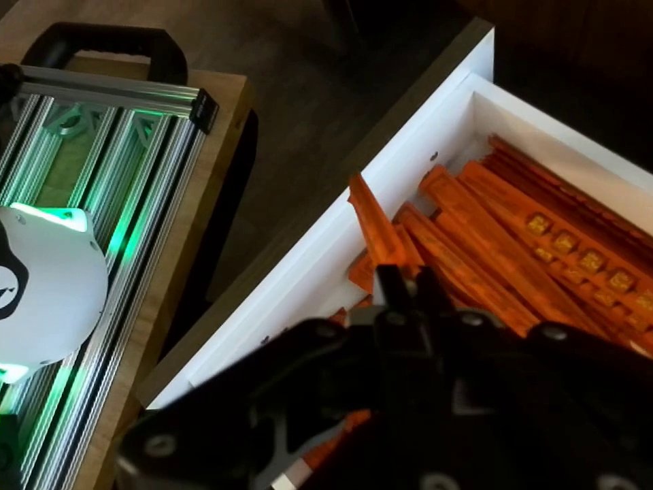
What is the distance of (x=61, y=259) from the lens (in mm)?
455

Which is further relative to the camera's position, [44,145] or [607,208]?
[44,145]

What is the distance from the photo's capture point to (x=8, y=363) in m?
0.46

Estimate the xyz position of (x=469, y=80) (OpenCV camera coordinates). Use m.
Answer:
(0.116, -0.134, 0.412)

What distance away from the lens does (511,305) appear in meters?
0.41

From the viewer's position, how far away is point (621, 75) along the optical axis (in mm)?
1088

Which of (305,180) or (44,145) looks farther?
(305,180)

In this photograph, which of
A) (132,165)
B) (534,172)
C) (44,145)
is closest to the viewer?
(534,172)

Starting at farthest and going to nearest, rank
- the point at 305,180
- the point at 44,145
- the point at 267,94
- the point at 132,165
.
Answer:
the point at 267,94 → the point at 305,180 → the point at 44,145 → the point at 132,165

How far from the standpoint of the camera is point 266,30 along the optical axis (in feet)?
5.15

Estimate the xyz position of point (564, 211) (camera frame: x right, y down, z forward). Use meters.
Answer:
(0.198, -0.027, 0.420)

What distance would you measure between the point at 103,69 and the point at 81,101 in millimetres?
76

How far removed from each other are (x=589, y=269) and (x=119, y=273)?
16.95 inches

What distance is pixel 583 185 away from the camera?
0.41 metres

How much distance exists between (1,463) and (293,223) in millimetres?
355

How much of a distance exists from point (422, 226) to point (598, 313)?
5.97 inches

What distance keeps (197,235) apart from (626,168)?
0.41 meters

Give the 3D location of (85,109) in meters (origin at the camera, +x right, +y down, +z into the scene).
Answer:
(-0.288, -0.161, 0.589)

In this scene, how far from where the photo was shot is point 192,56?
1636mm

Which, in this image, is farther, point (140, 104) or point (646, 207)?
point (140, 104)

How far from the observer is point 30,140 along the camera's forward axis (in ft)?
1.97

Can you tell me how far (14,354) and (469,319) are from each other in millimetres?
458

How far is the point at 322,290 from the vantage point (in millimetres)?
448
